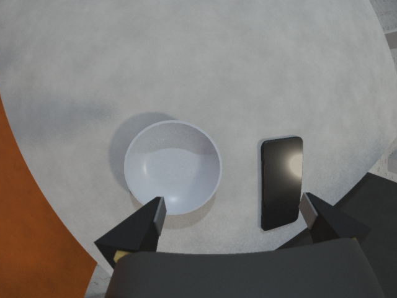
The phone located at (281, 181): less than 50 cm from camera?
1) No
2) Yes
Answer:
2)
From where this photo was taken, how far away is the bowl located at (173, 166)?
1) 25.0 cm
2) 84.7 cm
3) 37.6 cm
4) 56.4 cm
Answer:
1)
Okay, how far behind the spot at (166, 192) does the spot at (366, 206) sit?
1) 44.5 cm
2) 21.7 cm
3) 10.6 cm
Answer:
2)
Looking at this photo, what's the depth of the spot at (218, 126)?
1) 17.0 cm
2) 25.3 cm
Answer:
2)
How far is the spot at (133, 99) from me, looking through this camera?
1) 46.3 cm
2) 23.1 cm
Answer:
2)
